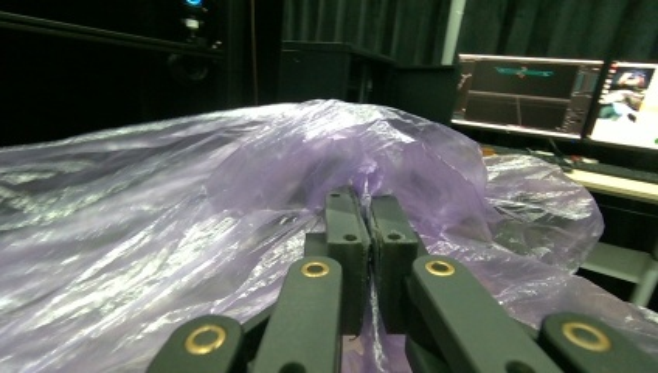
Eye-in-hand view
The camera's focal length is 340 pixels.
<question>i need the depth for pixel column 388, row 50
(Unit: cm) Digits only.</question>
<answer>205.0</answer>
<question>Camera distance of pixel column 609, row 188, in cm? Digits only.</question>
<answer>119.6</answer>
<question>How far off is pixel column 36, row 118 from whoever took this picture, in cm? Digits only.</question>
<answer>102.7</answer>
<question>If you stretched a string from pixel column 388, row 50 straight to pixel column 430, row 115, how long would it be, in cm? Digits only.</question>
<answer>58.2</answer>
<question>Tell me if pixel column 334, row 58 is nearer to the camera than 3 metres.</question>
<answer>yes</answer>
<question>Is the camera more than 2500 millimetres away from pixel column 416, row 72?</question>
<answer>no</answer>
